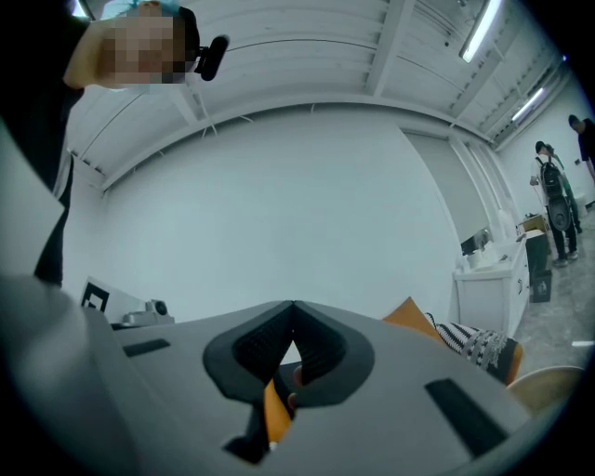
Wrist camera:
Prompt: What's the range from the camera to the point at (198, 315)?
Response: around 74.7 cm

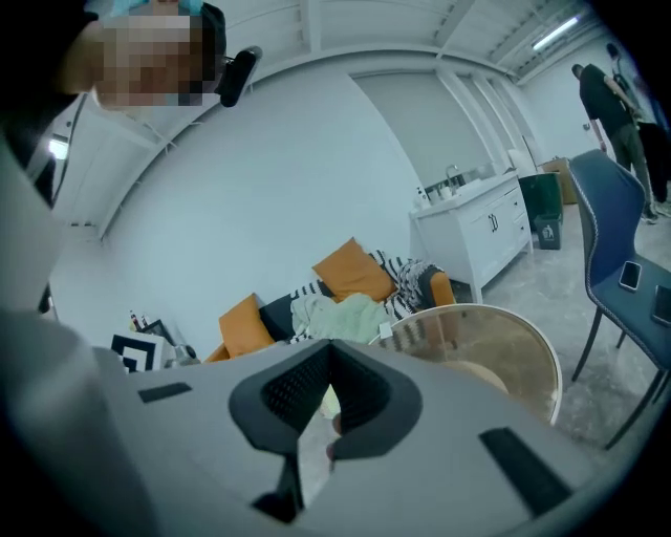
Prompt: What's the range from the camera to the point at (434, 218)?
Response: around 100.8 cm

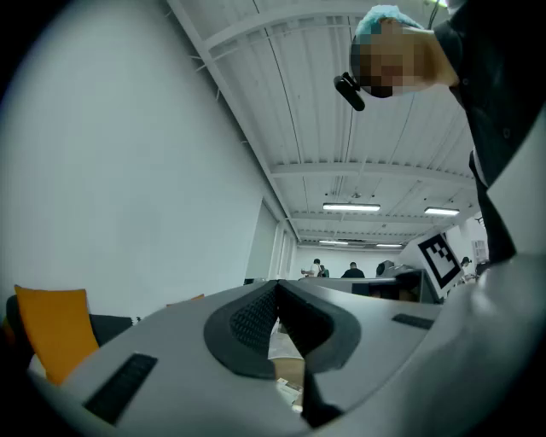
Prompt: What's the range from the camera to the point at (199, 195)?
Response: around 105.8 cm

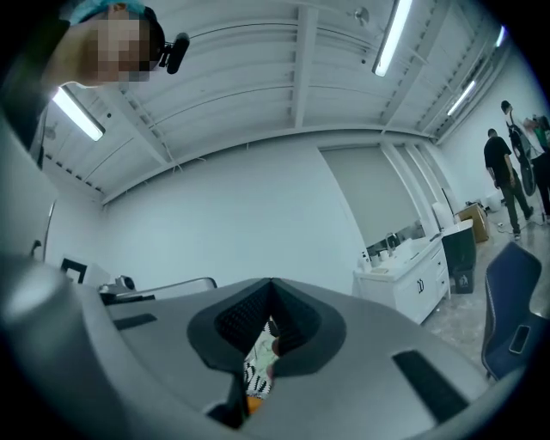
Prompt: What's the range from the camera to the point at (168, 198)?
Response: around 151.7 cm

